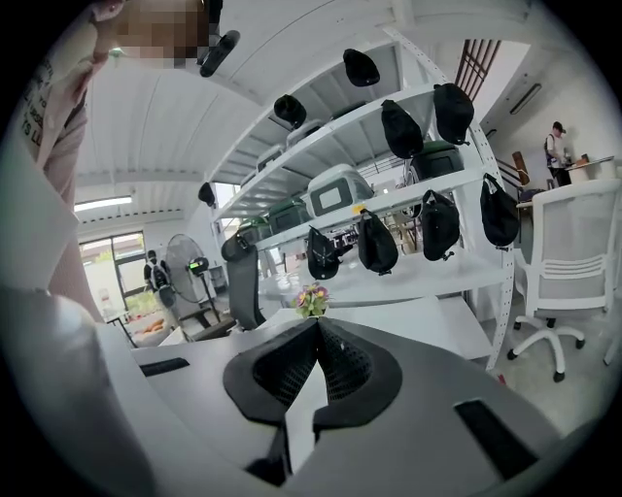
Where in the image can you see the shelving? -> (438,276)
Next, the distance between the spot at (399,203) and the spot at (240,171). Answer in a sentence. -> My estimate is 150cm.
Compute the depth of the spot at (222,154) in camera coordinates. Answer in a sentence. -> I'd estimate 206cm.
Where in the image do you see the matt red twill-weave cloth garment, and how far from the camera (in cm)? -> I don't see any matt red twill-weave cloth garment in this image.
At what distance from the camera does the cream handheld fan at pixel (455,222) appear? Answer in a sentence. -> I don't see any cream handheld fan in this image.
